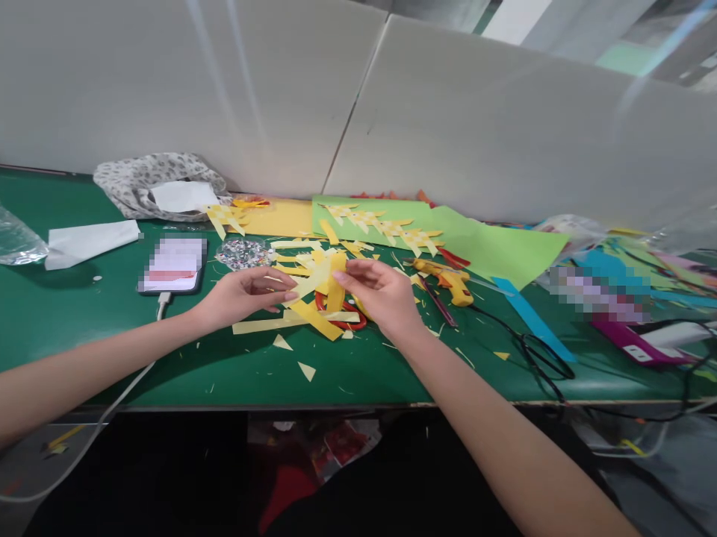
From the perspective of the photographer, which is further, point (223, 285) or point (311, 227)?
point (311, 227)

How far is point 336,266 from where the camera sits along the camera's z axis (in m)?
0.279

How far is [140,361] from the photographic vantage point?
17.3 centimetres

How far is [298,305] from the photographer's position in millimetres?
277

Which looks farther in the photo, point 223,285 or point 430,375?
point 430,375

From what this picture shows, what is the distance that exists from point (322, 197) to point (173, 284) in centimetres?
45.7

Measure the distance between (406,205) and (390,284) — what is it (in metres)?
0.470

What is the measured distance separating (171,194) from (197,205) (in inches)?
2.11

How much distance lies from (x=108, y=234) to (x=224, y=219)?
0.647ft

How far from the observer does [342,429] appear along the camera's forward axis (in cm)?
81.1

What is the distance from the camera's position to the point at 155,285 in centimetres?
26.3

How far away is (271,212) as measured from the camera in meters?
0.510

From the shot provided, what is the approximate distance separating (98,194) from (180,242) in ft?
1.353

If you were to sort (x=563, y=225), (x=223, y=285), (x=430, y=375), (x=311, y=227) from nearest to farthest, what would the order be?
(x=223, y=285) < (x=430, y=375) < (x=311, y=227) < (x=563, y=225)

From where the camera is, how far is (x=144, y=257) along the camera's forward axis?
11.27 inches

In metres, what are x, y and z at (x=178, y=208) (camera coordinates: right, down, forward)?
(-0.320, -0.145, 0.353)

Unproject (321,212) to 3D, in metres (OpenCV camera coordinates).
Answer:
(-0.087, -0.177, 0.559)

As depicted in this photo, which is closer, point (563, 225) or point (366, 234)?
point (366, 234)

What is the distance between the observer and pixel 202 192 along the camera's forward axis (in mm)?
422

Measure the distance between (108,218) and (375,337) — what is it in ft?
2.584

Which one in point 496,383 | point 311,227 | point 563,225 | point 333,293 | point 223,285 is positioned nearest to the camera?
point 223,285

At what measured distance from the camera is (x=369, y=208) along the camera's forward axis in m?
0.623

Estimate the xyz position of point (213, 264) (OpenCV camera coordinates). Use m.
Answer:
(-0.231, -0.008, 0.334)
